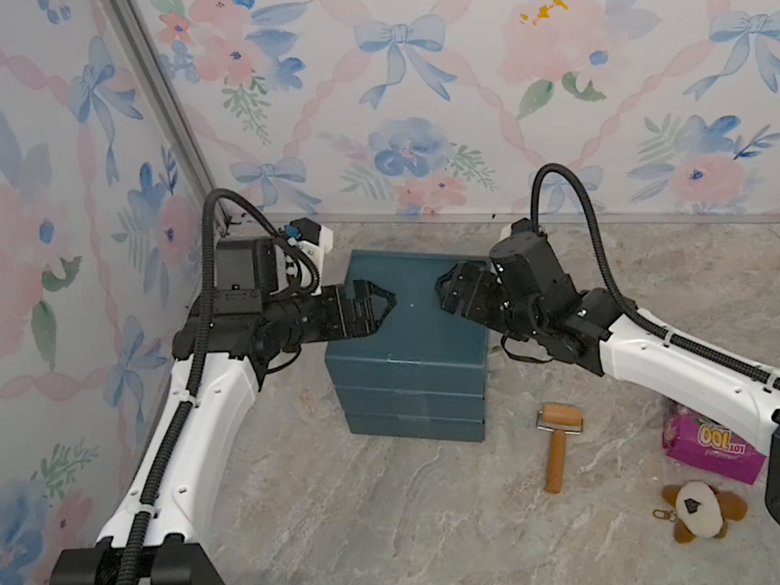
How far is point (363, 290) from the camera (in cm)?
72.2
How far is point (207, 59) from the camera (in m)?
1.004
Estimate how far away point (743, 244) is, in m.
1.207
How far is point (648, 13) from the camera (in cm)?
95.5
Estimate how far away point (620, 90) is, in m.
1.063
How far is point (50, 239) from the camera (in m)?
0.774
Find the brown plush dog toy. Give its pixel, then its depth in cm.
(700, 512), 84.2 cm
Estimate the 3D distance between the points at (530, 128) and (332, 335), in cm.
58.2
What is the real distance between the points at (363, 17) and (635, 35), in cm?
42.8
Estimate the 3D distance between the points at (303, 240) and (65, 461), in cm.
44.8
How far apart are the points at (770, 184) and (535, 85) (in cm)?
52.0
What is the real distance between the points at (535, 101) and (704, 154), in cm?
34.2
